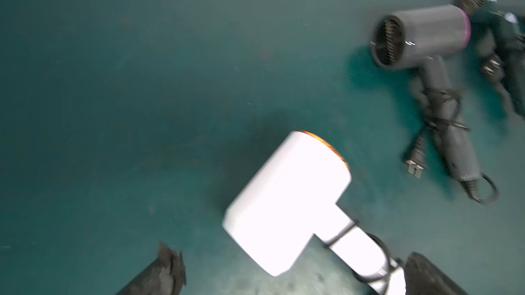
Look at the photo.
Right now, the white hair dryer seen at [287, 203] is 106 millimetres from the gripper tips.
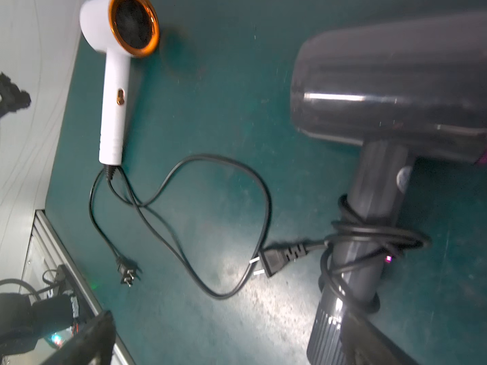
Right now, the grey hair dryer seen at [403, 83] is 154 millimetres from the gripper tips.
